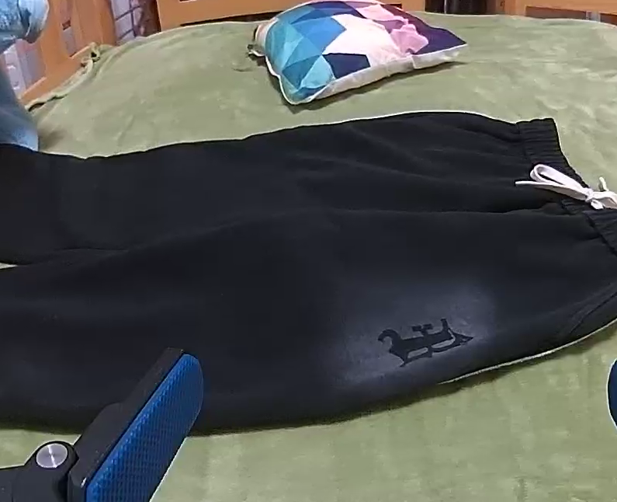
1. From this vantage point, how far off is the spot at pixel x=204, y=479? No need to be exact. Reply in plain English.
That's 32 centimeters.
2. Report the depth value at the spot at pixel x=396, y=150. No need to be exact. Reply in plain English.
Approximately 58 centimeters.
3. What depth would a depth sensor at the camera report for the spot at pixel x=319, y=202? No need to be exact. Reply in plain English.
54 centimeters from the camera.
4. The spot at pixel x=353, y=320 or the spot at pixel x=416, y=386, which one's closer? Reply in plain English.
The nearer one is the spot at pixel x=416, y=386.
